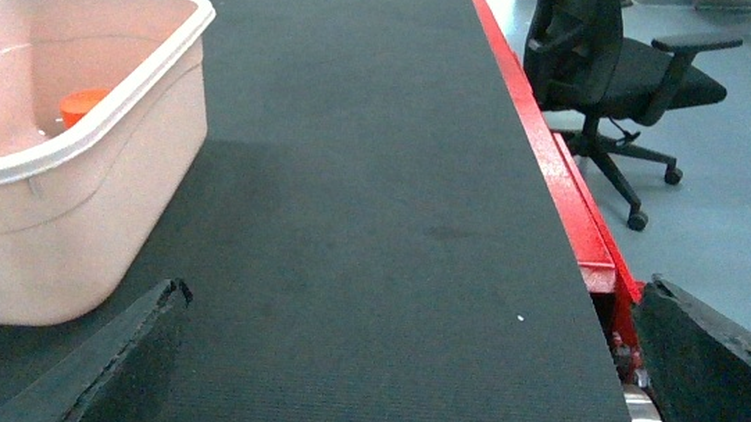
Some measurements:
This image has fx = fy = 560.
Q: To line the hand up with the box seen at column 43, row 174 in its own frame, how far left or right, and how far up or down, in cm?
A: 17.4cm to the left; 7.6cm down.
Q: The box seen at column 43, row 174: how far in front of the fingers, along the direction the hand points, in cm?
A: 16.9cm.
